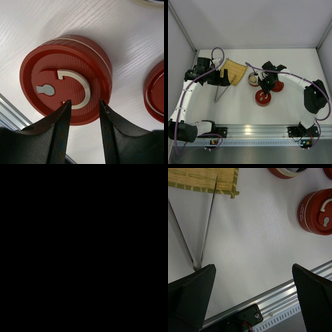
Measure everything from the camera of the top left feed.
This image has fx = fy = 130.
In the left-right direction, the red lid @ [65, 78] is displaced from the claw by 21 mm to the left.
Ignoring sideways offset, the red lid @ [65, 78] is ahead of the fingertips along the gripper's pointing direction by 21 mm.
